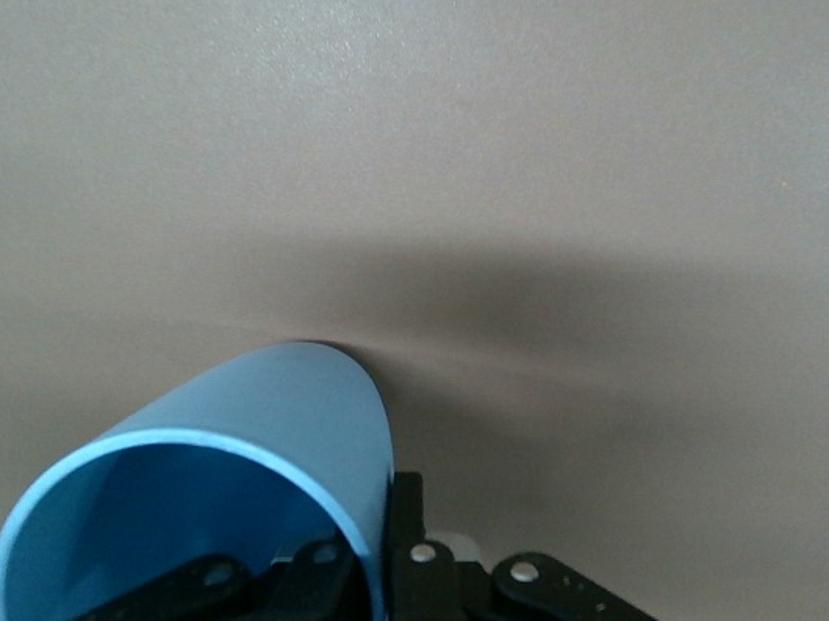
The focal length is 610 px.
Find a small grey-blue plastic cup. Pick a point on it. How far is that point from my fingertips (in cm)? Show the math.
Where the fingertips would meet: pixel (386, 508), depth ≈ 16.4 cm
Small grey-blue plastic cup: pixel (260, 459), depth ≈ 11.8 cm
Ahead = object depth − fingertip depth = 11.8 − 16.4 = -4.6 cm
Right of the fingertips ≈ -2.2 cm
Down from the fingertips ≈ -2.7 cm
Total distance = √(ahead² + right² + down²) = √((-4.6)² + (-2.2)² + (-2.7)²) = 5.8 cm
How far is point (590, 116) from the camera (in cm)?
19.9
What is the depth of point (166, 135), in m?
0.199
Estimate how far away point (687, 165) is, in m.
0.203
